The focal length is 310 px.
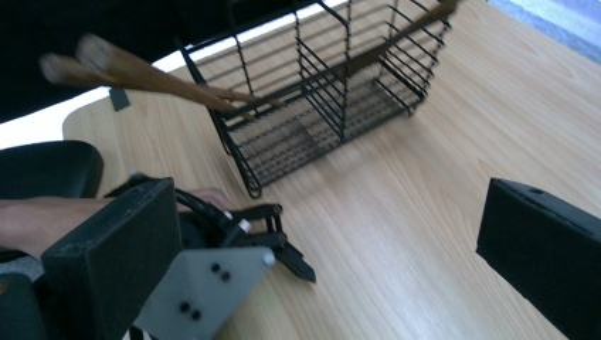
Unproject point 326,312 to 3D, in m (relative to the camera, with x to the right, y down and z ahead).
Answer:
(0.021, 0.114, 0.245)

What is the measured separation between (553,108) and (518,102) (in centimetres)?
3.4

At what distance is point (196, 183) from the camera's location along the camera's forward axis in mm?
323

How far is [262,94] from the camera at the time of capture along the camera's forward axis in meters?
0.381

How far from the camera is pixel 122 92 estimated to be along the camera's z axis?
409 millimetres

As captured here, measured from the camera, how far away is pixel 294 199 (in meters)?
0.303

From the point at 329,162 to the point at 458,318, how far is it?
0.573 ft

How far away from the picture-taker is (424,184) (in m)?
0.297

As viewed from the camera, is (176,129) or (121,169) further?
(176,129)

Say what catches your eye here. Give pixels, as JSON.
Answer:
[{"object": "basket", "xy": [333, 91]}]

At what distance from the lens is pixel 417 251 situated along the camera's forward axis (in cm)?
26.4

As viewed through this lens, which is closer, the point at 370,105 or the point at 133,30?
the point at 370,105

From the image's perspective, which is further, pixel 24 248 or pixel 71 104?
pixel 71 104

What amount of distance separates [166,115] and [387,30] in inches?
12.54

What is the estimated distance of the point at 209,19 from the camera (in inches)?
44.06

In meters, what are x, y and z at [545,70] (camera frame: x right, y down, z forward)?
(0.290, -0.118, 0.361)

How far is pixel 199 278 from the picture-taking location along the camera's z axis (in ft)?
0.483

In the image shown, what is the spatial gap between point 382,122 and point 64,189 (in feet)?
1.055
